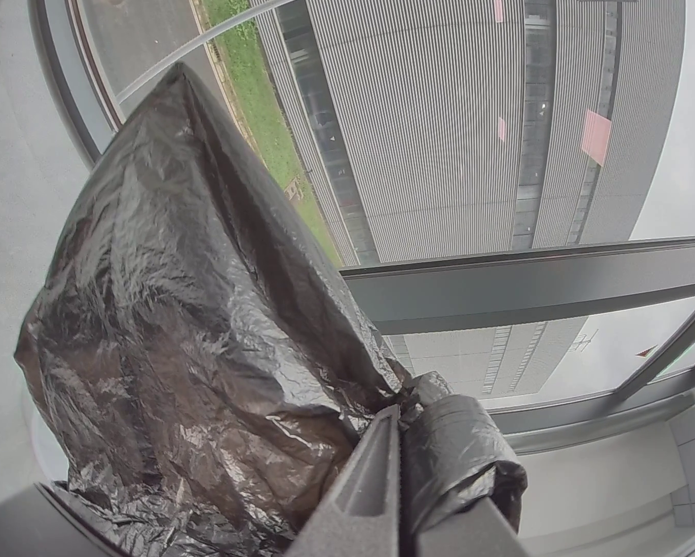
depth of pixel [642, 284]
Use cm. 37.5cm
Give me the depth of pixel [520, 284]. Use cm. 53.0cm
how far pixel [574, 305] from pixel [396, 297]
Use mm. 398mm
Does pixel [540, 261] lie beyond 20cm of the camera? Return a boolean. true
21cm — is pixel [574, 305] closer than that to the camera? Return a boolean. false
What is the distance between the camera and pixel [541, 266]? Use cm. 54.5cm
